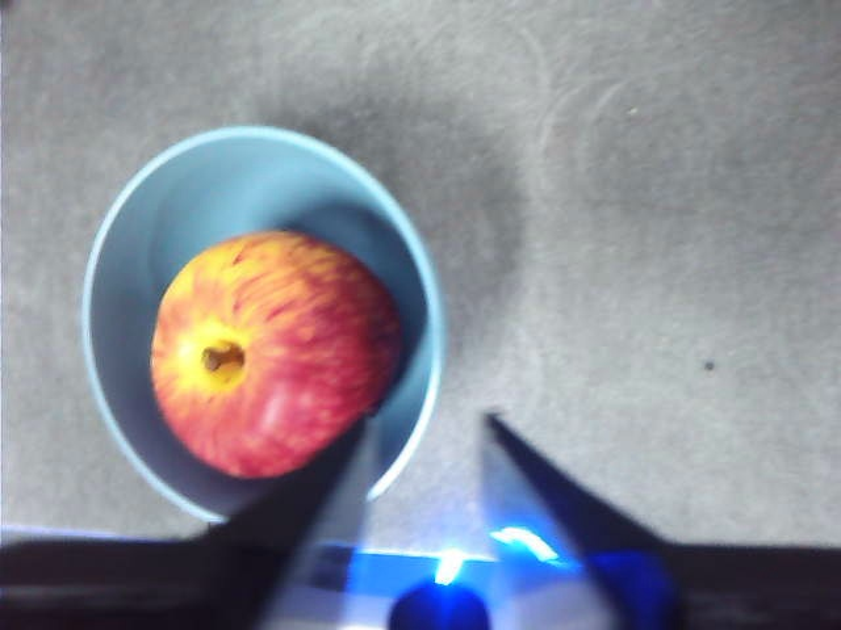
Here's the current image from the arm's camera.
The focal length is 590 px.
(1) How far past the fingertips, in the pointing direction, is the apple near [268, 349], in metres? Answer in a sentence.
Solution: Along the tool axis, the apple near [268, 349] sits beyond the tool tip by 0.032 m.
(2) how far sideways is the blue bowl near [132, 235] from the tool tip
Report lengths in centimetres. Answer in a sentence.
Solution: Seen from the wrist camera, the blue bowl near [132, 235] is offset from the fingertips by 9.7 cm to the left.
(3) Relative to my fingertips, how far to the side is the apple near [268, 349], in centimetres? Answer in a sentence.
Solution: For the fingers to line up with the apple near [268, 349], the hand should shift 4.4 cm to the left.
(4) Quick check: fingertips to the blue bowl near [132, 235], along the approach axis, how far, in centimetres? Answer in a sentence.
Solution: Projected onto the approach axis, the distance from the fingertips to the blue bowl near [132, 235] comes to 7.5 cm.
